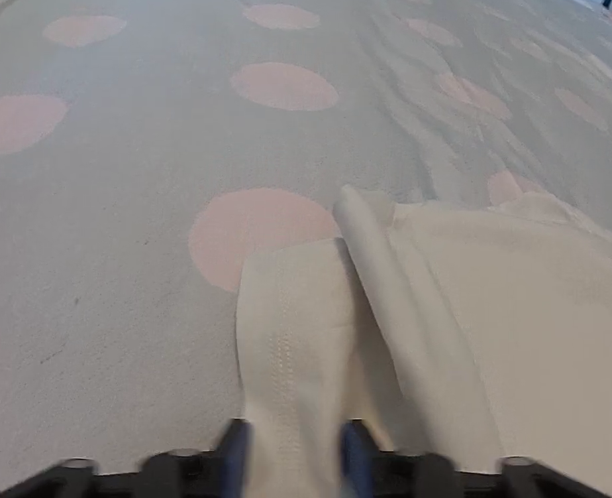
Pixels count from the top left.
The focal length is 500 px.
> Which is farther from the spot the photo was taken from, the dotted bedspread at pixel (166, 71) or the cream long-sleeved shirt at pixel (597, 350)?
the dotted bedspread
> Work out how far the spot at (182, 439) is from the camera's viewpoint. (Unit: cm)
approximately 16 cm
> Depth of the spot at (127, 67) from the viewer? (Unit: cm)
approximately 32 cm
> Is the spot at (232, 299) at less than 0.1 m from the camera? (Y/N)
N
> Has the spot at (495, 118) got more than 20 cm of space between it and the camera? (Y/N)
Y
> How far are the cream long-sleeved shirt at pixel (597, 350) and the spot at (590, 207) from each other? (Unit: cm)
approximately 15 cm
